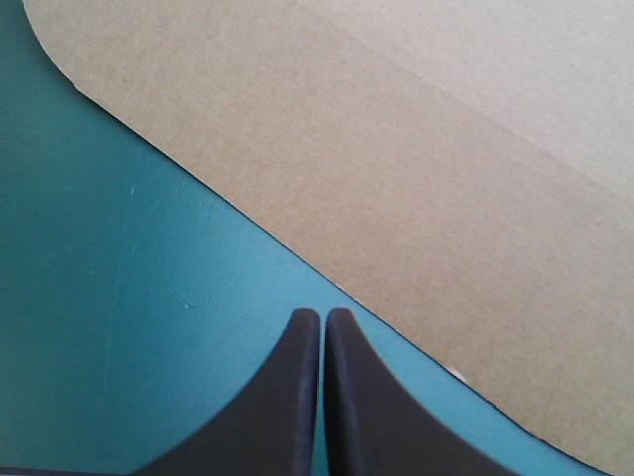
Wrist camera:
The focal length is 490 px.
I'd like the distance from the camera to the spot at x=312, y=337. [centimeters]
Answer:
Roughly 10.1 cm.
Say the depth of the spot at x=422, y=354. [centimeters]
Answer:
Roughly 20.7 cm.
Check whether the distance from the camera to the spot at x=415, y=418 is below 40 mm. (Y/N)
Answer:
N.
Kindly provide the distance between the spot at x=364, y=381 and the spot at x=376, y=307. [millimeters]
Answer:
Roughly 129 mm.
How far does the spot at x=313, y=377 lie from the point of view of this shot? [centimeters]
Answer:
Roughly 9.1 cm.
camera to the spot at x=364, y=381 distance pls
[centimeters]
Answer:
Roughly 8.5 cm.
